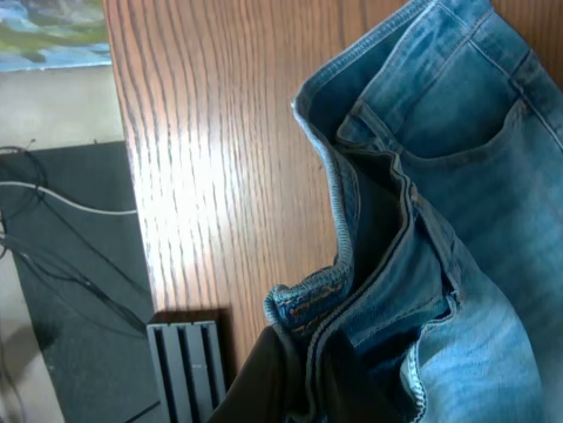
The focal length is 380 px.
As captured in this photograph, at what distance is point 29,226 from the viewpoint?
1.25m

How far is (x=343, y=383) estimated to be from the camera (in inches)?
2.52

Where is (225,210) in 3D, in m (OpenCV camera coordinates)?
(-0.045, -0.001, 0.318)

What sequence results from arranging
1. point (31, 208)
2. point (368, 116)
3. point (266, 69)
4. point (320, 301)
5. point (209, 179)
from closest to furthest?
point (320, 301)
point (368, 116)
point (266, 69)
point (209, 179)
point (31, 208)

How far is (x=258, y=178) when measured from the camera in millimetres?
310

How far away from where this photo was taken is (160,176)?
316mm

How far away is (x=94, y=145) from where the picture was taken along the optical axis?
3.844 feet

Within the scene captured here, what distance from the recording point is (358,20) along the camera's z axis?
0.28 m

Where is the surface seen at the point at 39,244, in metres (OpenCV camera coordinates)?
(-0.773, 0.107, 1.258)

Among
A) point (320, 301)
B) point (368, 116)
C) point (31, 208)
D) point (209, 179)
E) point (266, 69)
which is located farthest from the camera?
point (31, 208)

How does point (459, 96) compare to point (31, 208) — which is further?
point (31, 208)

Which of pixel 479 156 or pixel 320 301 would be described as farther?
pixel 479 156

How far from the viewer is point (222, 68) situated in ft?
0.96

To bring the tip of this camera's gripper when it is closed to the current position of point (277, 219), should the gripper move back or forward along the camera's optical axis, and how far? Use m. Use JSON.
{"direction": "forward", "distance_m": 0.221}

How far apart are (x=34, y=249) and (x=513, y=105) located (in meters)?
1.40

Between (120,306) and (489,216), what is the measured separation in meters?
1.24

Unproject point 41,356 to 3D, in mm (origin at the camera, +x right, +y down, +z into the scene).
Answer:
(-828, 502, 1357)

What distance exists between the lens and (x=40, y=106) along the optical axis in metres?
1.17

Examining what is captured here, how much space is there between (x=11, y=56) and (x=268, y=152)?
0.99 metres

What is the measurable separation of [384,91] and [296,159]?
0.09 metres

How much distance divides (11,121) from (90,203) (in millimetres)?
334

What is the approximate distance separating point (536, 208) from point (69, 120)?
4.065ft

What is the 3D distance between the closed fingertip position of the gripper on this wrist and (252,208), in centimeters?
22.5

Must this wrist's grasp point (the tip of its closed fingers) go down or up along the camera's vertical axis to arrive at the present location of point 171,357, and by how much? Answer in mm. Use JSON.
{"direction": "down", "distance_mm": 90}

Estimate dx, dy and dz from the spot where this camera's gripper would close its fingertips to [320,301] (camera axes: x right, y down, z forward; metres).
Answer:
(0.005, -0.012, -0.005)

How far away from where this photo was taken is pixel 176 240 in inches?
12.85

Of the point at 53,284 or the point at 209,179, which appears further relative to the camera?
the point at 53,284
